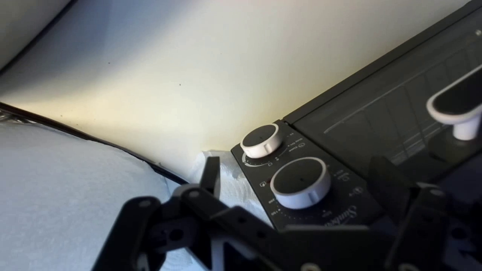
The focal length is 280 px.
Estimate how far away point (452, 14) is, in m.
0.333
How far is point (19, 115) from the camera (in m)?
0.286
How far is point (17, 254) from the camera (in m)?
0.168
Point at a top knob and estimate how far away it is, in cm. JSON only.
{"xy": [261, 141], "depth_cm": 25.7}
